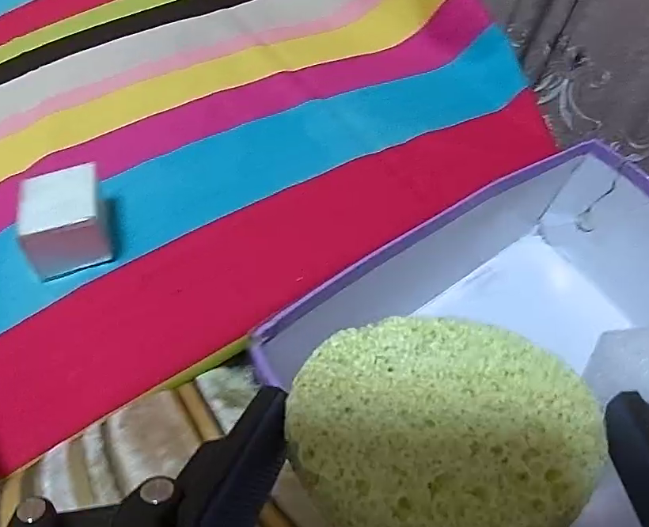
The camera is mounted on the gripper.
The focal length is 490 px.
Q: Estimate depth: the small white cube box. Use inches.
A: Somewhere near 8.2 inches.
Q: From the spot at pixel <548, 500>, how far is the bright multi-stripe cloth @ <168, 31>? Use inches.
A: They're about 16.6 inches apart.
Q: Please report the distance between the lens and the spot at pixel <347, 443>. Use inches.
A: Roughly 4.1 inches.
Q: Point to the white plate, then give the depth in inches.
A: This image doesn't seem to have a white plate in it.
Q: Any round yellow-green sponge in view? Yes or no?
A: yes
